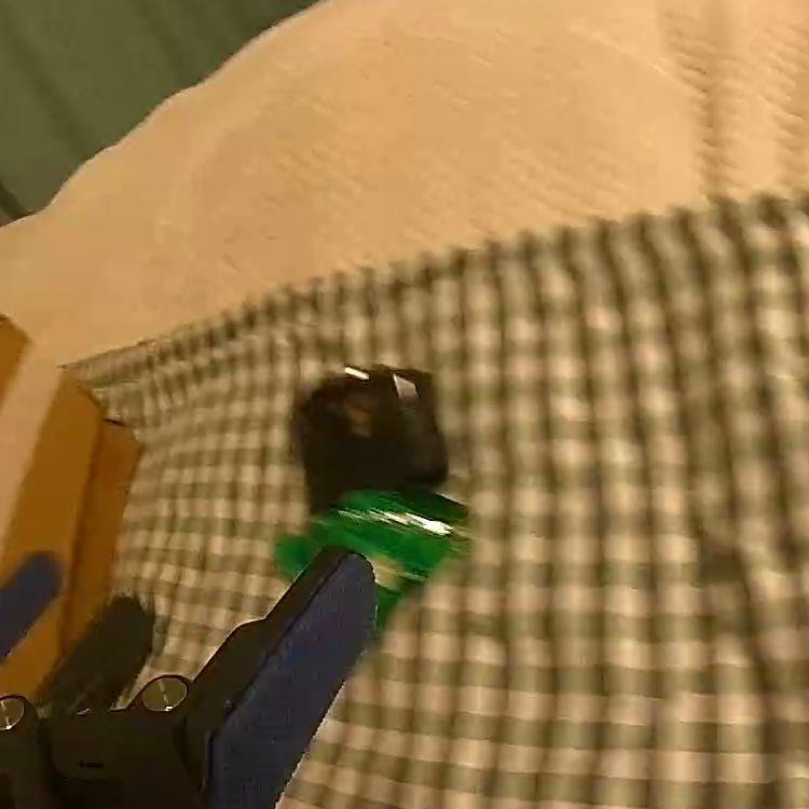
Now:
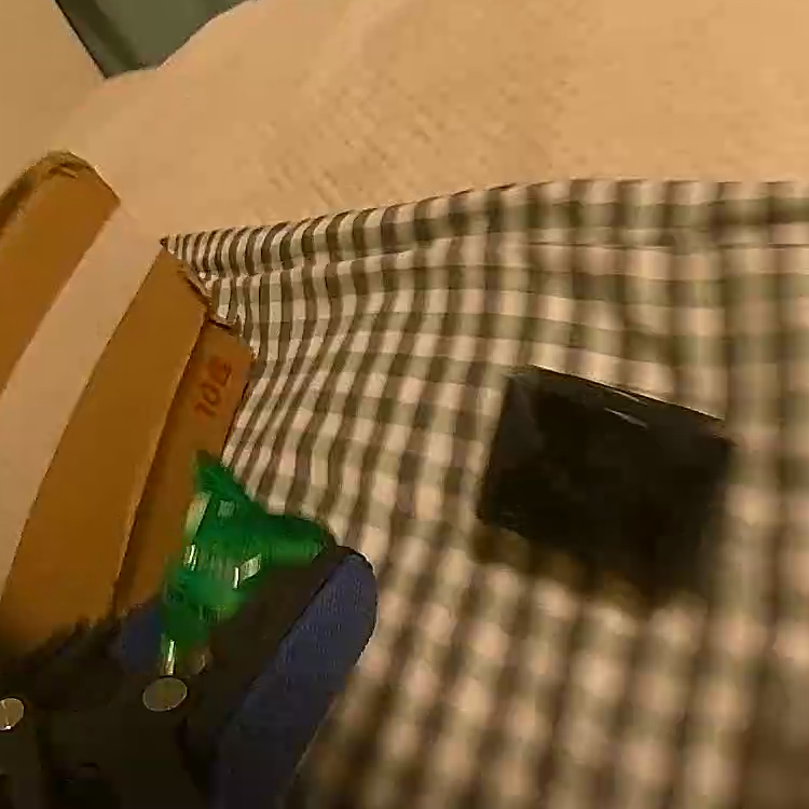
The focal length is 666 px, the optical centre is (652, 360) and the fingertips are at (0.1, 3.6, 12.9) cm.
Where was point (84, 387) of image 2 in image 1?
[19, 490]
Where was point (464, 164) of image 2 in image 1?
[271, 273]
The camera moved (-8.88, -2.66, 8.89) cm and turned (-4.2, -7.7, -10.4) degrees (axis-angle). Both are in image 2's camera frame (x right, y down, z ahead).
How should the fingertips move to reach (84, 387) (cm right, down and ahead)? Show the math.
In image 1: (19, 490)
Lens distortion: too large to triangulate
Depth by eye ≈ 18.2 cm
Right of the camera ≈ -21.4 cm
Down from the camera ≈ 1.0 cm
From the fingertips = (right, down, depth) − fingertips = (-21.4, 1.0, 18.2) − (0.1, 3.6, 12.9) = (-21.5, -2.6, 5.3) cm
Between the fingers? no
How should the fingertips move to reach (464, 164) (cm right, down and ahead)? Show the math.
In image 1: (271, 273)
Lens distortion: too large to triangulate
Depth by eye ≈ 28.1 cm
Right of the camera ≈ -8.4 cm
Down from the camera ≈ -8.8 cm
From the fingertips = (right, down, depth) − fingertips = (-8.4, -8.8, 28.1) − (0.1, 3.6, 12.9) = (-8.5, -12.4, 15.2) cm
Between the fingers? no
